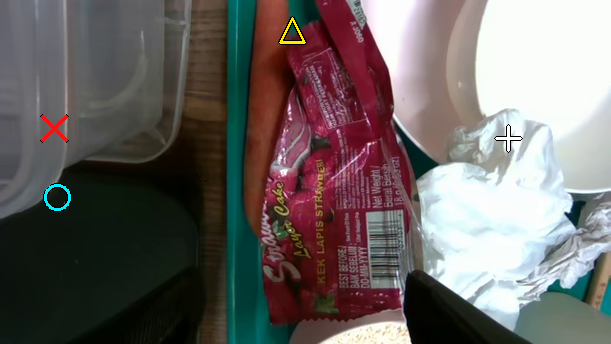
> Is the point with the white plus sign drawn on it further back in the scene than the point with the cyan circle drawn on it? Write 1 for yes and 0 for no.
0
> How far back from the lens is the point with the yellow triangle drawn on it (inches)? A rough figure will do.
~6 inches
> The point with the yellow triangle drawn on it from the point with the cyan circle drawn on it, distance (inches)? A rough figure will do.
~6 inches
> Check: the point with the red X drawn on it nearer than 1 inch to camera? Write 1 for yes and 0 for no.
0
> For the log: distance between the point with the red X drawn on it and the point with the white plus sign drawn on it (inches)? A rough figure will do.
~5 inches
